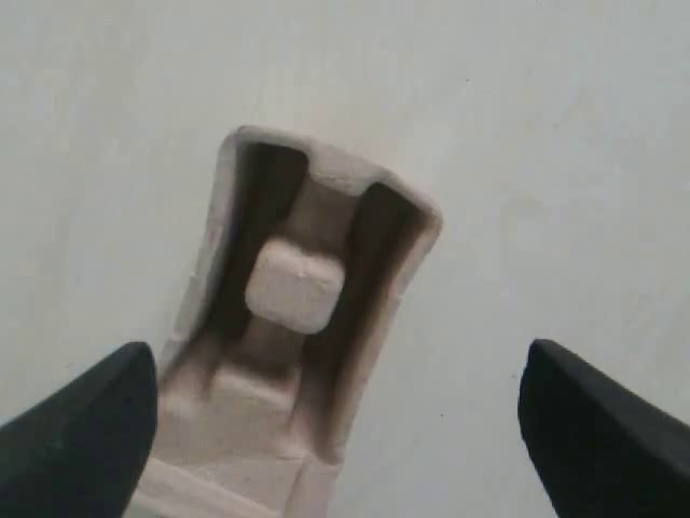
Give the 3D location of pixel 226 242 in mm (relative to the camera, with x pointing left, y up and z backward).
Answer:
(37, -2, -171)

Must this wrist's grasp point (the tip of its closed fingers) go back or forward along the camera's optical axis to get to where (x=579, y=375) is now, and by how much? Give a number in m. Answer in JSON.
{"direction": "back", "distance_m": 0.021}

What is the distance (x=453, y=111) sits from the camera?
18.5 centimetres

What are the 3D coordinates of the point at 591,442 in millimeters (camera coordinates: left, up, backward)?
(-43, -35, -92)

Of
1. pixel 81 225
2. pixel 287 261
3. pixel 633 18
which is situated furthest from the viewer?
pixel 81 225

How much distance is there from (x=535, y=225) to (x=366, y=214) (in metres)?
0.061

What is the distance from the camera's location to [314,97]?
0.186m

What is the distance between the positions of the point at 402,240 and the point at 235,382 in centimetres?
7.0

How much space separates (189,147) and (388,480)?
15.3 centimetres

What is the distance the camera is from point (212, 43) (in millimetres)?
184

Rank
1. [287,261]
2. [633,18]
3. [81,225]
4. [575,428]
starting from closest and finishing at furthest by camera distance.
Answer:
[575,428], [287,261], [633,18], [81,225]

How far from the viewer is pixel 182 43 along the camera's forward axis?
0.184m

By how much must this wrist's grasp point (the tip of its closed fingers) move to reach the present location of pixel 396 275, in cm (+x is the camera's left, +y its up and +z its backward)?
(-1.6, 2.0, -3.6)

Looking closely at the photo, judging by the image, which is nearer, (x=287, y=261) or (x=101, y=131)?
(x=287, y=261)

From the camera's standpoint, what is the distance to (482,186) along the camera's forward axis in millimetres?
191

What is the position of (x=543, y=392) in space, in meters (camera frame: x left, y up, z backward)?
(-0.041, -0.032, -0.109)

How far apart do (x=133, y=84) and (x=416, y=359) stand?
145mm

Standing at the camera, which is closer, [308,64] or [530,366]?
[530,366]

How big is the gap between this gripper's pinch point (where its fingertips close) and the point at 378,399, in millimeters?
97

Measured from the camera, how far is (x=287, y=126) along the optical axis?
189 mm

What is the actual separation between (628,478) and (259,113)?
15.2 cm

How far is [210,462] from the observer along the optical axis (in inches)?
6.57

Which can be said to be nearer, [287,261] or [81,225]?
[287,261]

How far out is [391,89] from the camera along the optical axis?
0.605ft

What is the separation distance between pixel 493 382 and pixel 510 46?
123 mm

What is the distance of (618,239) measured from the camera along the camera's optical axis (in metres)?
0.193

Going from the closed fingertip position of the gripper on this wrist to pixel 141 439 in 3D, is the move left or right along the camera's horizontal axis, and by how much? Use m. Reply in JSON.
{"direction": "left", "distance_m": 0.041}
